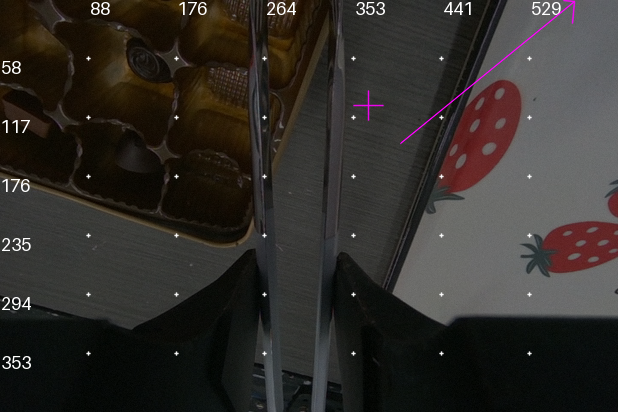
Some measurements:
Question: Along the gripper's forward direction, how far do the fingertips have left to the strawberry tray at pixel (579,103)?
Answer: 7.0 centimeters more.

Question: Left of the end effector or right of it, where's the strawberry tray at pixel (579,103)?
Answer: My answer: right.

